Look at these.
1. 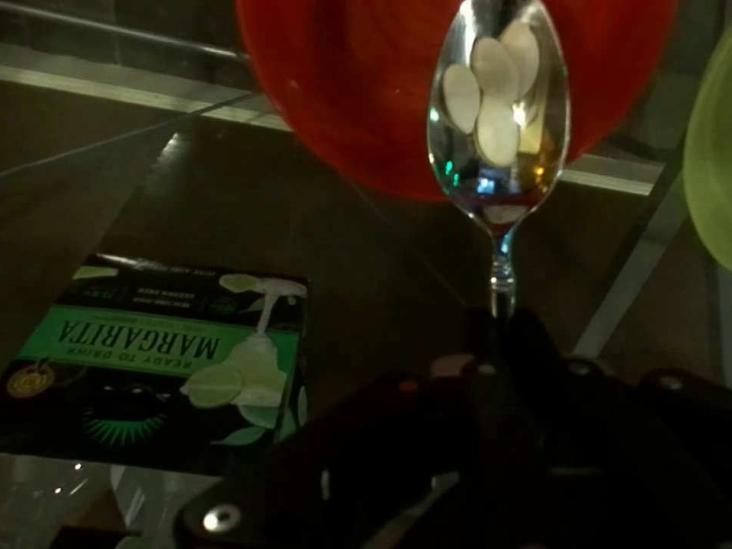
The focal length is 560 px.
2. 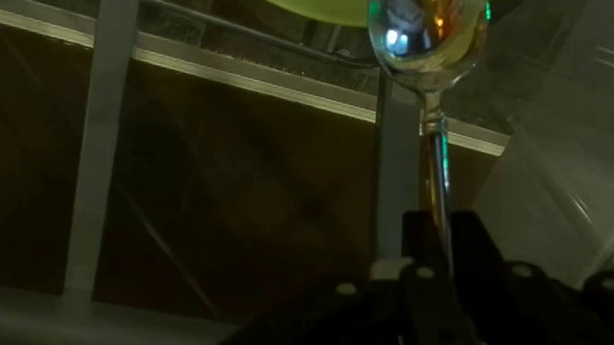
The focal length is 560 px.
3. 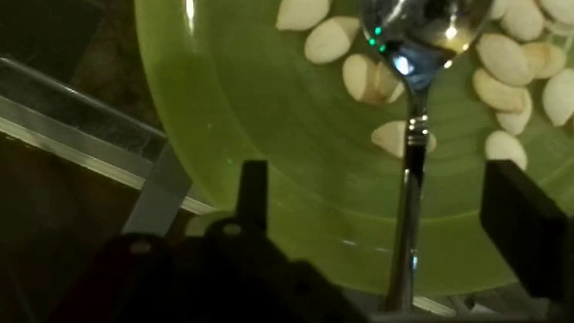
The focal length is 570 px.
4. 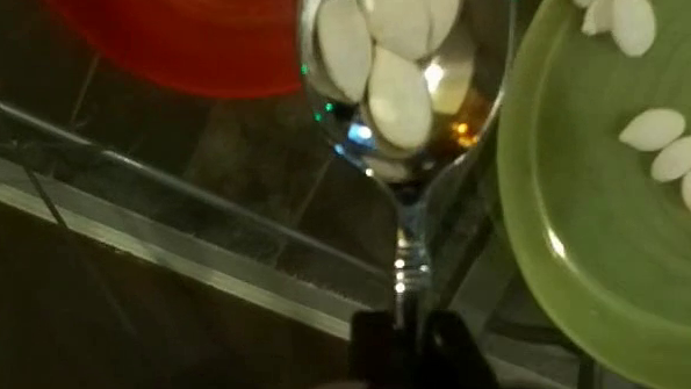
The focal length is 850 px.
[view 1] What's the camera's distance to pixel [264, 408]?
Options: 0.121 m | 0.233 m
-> 0.233 m
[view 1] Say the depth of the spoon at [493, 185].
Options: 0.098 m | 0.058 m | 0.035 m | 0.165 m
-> 0.165 m
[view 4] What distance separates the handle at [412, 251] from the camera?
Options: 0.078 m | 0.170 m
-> 0.170 m
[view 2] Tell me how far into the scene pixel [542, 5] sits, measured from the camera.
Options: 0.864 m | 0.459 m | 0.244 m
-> 0.244 m
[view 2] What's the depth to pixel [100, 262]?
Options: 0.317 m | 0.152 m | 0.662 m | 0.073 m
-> 0.317 m
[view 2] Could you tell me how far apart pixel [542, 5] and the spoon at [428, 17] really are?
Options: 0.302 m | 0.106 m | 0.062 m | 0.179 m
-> 0.106 m
